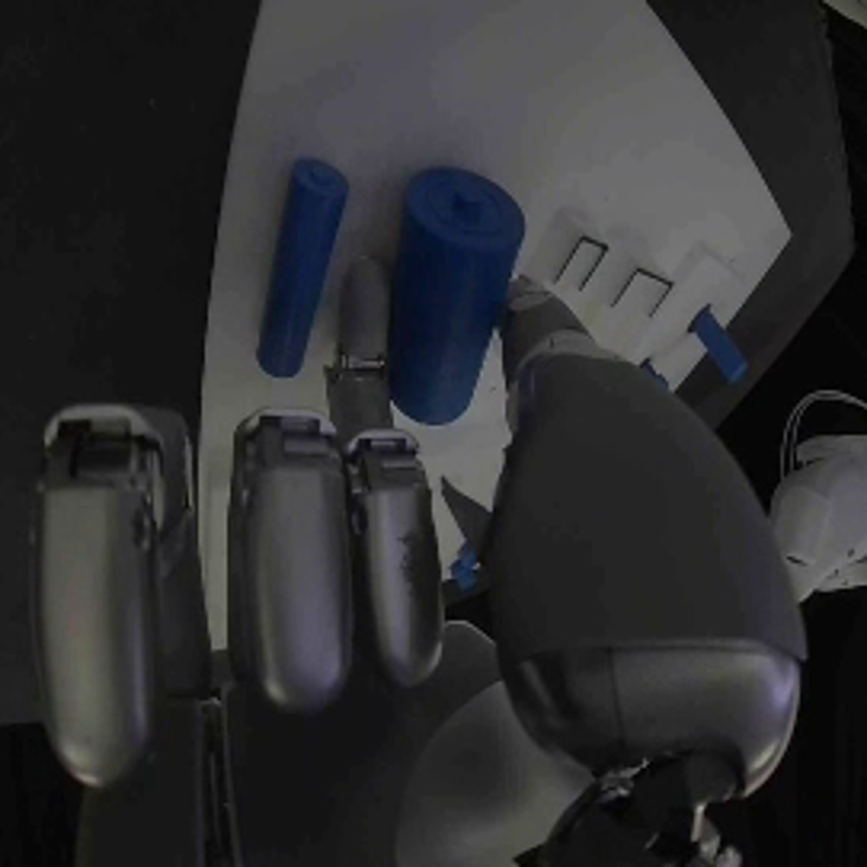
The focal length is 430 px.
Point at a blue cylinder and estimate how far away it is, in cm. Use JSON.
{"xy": [459, 244], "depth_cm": 10.1}
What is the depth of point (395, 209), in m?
0.118
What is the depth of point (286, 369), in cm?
11.8
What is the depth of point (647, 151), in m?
0.148
